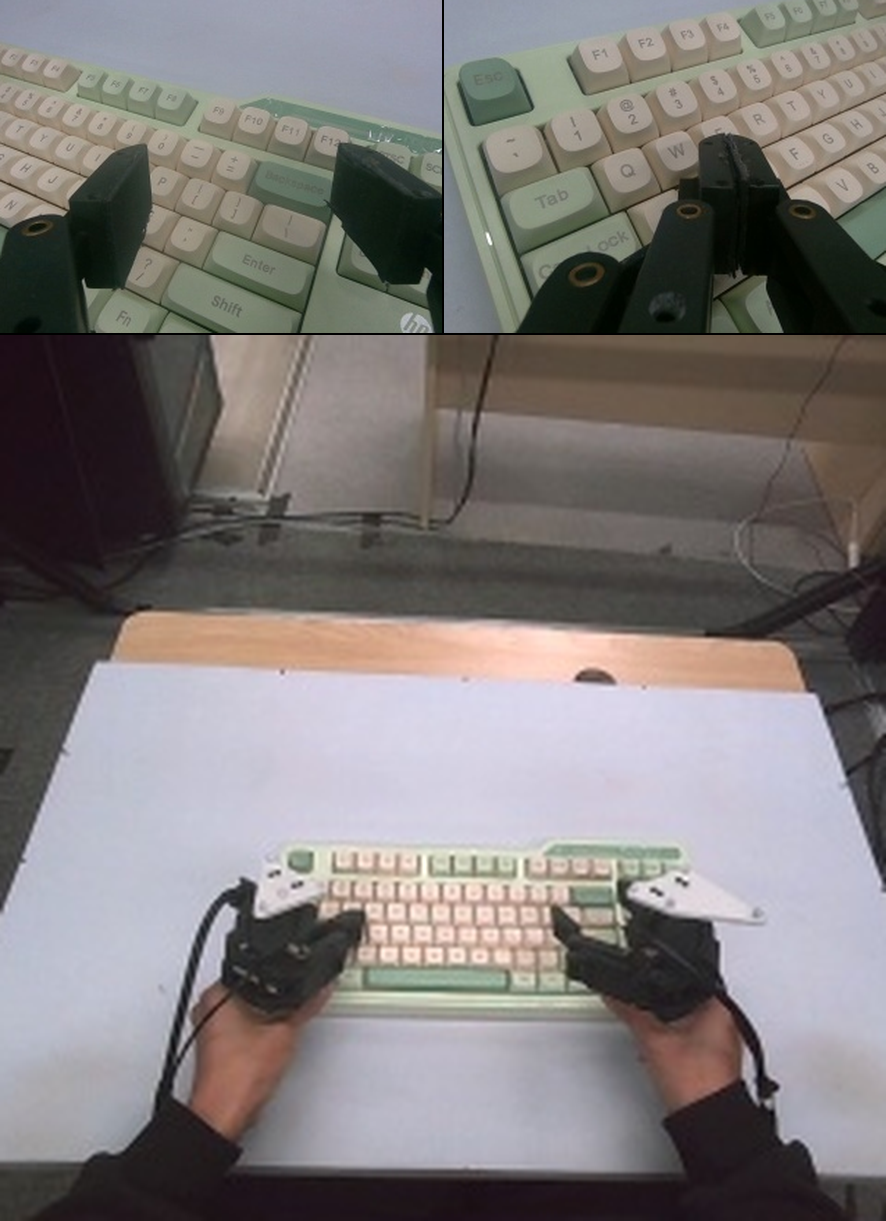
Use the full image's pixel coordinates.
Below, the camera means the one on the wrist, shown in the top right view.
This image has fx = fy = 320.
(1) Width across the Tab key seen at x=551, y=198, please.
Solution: The estimated width of the Tab key seen at x=551, y=198 is 1.7 cm.
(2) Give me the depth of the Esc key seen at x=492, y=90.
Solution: The Esc key seen at x=492, y=90 has a depth from the camera of 10.1 cm.
